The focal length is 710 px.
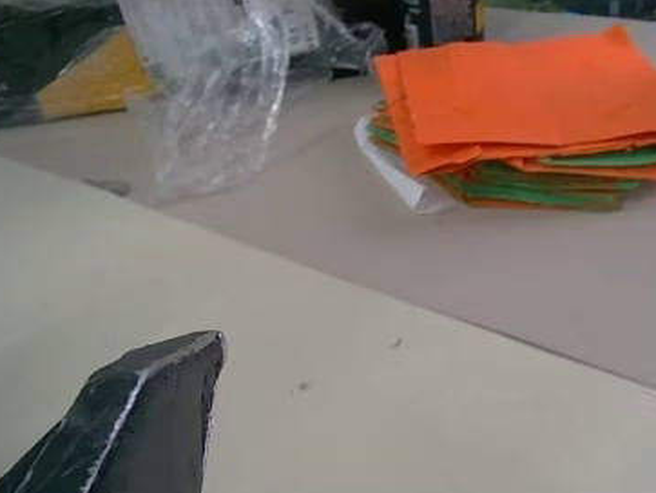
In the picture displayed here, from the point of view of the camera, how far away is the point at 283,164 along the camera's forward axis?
15.92 inches

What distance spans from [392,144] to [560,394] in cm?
18.6

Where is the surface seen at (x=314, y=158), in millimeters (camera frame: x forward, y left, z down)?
(405, 7, -49)

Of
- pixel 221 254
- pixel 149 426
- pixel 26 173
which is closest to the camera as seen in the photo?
pixel 149 426

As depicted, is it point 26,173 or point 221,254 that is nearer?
point 221,254

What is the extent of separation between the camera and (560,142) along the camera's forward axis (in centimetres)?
32.2

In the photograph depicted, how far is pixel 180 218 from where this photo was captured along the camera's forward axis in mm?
366

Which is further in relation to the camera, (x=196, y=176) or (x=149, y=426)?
(x=196, y=176)

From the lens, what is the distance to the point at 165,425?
81mm

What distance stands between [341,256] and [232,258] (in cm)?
4.9

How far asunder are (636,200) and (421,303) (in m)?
0.127

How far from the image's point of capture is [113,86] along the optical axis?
50.1cm

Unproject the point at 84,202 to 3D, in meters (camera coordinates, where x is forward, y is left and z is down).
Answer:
(0.384, 0.125, -0.023)

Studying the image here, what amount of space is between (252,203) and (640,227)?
0.623 feet

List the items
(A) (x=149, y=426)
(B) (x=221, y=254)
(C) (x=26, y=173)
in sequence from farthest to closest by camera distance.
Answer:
(C) (x=26, y=173)
(B) (x=221, y=254)
(A) (x=149, y=426)

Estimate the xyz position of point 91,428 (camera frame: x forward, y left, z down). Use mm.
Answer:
(71, 23, 18)

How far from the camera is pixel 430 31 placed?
0.483 meters

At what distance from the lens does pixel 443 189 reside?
0.346 m

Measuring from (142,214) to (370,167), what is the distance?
0.395ft

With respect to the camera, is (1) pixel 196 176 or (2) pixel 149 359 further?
(1) pixel 196 176

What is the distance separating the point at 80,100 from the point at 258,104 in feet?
0.453

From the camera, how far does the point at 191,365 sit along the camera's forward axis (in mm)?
92

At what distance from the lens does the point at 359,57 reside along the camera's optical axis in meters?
0.505
